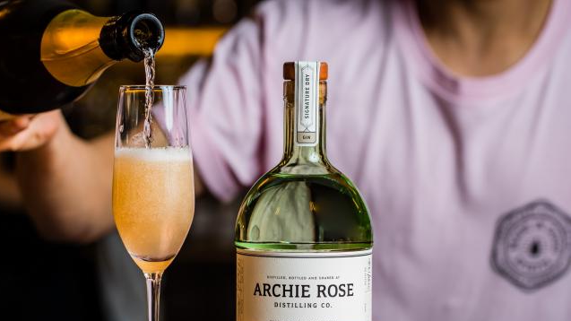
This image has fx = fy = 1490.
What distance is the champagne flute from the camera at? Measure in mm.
1001 mm

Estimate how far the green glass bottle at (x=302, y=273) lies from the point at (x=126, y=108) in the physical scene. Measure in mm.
167 mm

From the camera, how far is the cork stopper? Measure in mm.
979 mm

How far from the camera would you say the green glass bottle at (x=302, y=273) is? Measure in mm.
966 mm

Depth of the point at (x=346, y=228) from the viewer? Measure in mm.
988 mm

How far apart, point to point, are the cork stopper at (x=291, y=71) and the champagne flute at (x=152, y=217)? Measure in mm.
135 mm

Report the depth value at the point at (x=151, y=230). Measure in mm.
1004 mm

